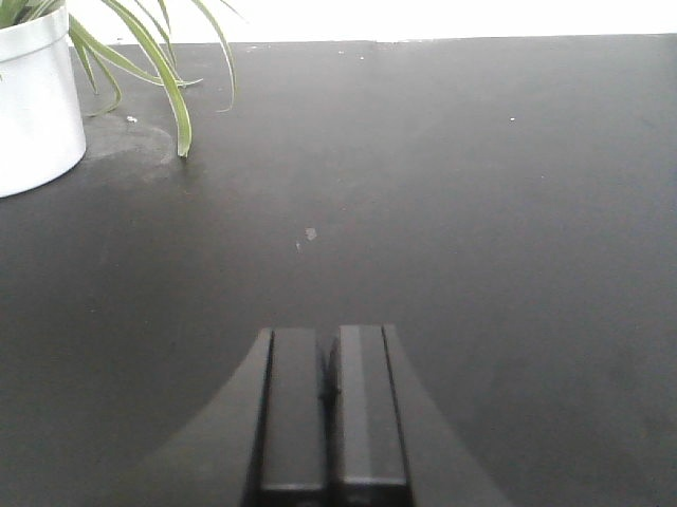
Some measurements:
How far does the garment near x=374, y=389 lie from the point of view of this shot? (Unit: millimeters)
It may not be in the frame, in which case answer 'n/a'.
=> n/a
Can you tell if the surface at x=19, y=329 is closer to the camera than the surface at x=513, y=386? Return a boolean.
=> false
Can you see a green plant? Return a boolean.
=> true
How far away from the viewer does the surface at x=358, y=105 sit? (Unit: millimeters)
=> 569
